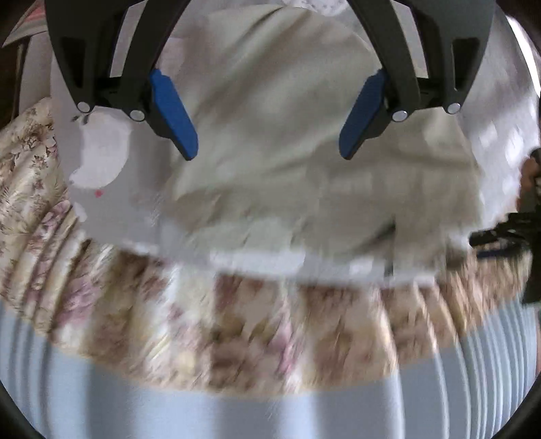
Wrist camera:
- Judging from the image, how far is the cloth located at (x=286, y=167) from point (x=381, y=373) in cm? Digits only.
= 48.1
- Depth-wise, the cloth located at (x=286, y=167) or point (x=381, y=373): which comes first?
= cloth located at (x=286, y=167)
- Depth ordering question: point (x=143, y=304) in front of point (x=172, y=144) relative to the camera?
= No.
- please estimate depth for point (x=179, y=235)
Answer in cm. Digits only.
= 32.8
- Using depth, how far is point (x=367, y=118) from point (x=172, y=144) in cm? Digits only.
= 21.7
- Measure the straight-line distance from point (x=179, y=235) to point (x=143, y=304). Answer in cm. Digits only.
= 15.6
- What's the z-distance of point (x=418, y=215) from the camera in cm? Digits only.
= 27.7
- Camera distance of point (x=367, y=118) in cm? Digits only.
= 7.3
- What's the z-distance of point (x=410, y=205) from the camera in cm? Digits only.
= 26.8
